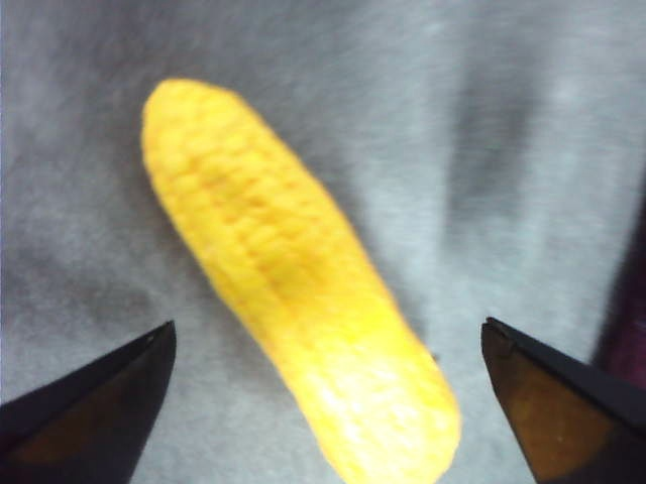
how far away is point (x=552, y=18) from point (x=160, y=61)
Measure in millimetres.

132

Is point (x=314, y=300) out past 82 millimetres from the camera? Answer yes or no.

Yes

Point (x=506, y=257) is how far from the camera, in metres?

0.176

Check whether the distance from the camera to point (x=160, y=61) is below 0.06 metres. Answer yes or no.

No

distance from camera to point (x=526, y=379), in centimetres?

11.0

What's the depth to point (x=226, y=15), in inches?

5.2

